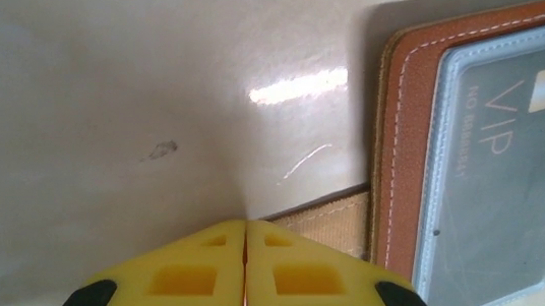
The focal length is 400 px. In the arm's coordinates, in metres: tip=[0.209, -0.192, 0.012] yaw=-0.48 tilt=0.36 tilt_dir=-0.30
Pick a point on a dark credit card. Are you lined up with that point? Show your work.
Dark credit card: at (498, 183)
Going straight down, the gripper lands at: (243, 236)
Gap right in the image ≈ 0.066 m
Gap up in the image ≈ 0.007 m
Image right, in the arm's axes = (cos(yaw), sin(yaw)) = (cos(-0.48), sin(-0.48)) = (0.887, -0.462)
Image up, in the arm's axes = (-sin(yaw), cos(yaw)) = (0.462, 0.887)
Move = gap right * image right + gap up * image up = 0.066 * (0.887, -0.462) + 0.007 * (0.462, 0.887) = (0.062, -0.024) m
New position = tip + move = (0.209, -0.192) + (0.062, -0.024) = (0.271, -0.216) m
Distance to move = sqrt(0.062^2 + (-0.024)^2) = 0.066 m
Lined up (within 0.02 m)? 0.066 >= 0.02, so no
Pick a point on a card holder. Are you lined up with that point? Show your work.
Card holder: at (402, 153)
Going straight down, the gripper lands at: (243, 236)
Gap right in the image ≈ 0.035 m
Gap up in the image ≈ 0.021 m
Image right, in the arm's axes = (cos(yaw), sin(yaw)) = (cos(-0.48), sin(-0.48)) = (0.887, -0.462)
Image up, in the arm's axes = (-sin(yaw), cos(yaw)) = (0.462, 0.887)
Move = gap right * image right + gap up * image up = 0.035 * (0.887, -0.462) + 0.021 * (0.462, 0.887) = (0.041, 0.002) m
New position = tip + move = (0.209, -0.192) + (0.041, 0.002) = (0.250, -0.190) m
Distance to move = sqrt(0.041^2 + 0.002^2) = 0.041 m
Lined up (within 0.02 m)? 0.041 >= 0.02, so no
